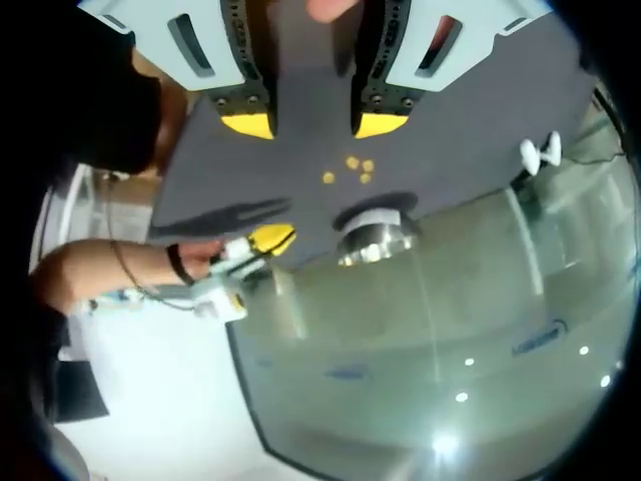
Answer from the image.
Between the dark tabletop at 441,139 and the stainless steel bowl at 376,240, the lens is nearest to the dark tabletop.
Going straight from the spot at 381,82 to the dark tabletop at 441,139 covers twenty-four centimetres.
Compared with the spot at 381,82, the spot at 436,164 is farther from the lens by twenty-four centimetres.
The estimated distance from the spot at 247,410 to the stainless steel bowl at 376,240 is one hundred seventy-two centimetres.
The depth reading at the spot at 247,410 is one hundred twenty centimetres.
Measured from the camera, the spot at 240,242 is twenty-nine centimetres away.
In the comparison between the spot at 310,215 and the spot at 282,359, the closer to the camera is the spot at 310,215.
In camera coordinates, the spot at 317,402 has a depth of eighty-six centimetres.
